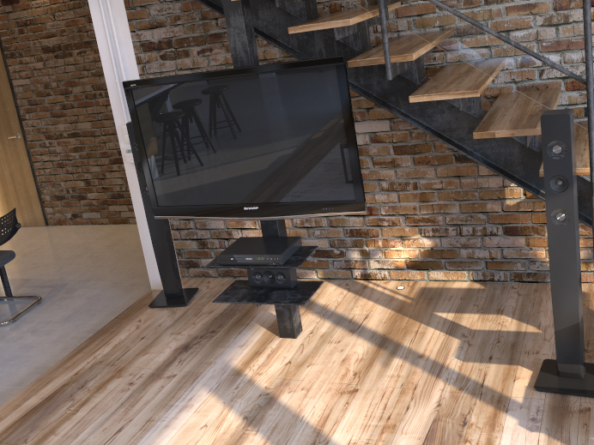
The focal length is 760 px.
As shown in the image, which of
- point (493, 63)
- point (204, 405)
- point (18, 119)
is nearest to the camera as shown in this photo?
point (493, 63)

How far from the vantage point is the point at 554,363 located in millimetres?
3546

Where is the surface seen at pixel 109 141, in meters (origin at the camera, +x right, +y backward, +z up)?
(-1.83, -7.36, 0.80)

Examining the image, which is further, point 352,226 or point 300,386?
point 352,226

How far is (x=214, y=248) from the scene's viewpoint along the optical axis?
204 inches

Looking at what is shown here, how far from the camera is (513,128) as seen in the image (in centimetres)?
332

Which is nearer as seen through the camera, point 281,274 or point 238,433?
point 238,433

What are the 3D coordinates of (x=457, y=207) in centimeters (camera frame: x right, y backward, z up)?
(93, -445, 9)

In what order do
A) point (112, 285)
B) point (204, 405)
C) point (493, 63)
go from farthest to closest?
point (112, 285) → point (204, 405) → point (493, 63)

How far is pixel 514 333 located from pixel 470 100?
3.92 ft

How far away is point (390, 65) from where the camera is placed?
3.29 meters

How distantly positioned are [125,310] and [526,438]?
298cm

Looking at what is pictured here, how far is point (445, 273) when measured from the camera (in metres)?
4.62

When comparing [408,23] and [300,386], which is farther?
[300,386]

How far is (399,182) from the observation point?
453 cm

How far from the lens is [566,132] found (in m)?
3.03

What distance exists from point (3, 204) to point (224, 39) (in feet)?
15.0

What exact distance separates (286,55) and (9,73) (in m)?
4.18

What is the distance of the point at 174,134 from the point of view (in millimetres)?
3863

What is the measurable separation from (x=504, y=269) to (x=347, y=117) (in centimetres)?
158

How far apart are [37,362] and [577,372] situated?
10.7 ft

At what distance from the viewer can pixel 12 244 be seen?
24.7ft

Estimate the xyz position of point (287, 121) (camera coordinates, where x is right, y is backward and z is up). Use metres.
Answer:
(-0.04, -3.60, 0.48)
